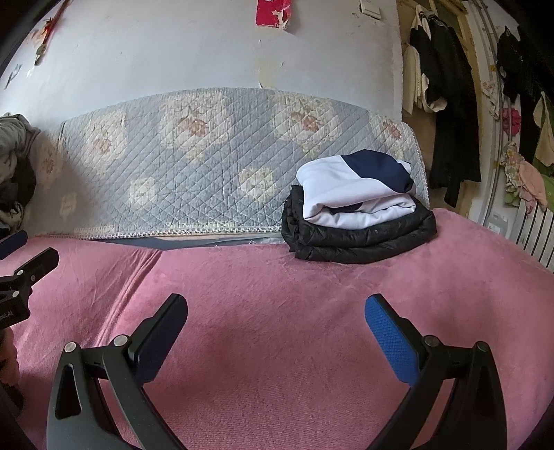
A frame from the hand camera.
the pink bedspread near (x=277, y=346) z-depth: 145 mm
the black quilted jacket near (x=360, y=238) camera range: 305 mm
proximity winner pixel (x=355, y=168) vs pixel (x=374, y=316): Pixel (x=374, y=316)
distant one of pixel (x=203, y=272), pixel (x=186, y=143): Pixel (x=186, y=143)
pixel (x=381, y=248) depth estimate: 297 mm
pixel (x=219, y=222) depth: 453 mm
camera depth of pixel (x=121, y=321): 173 mm
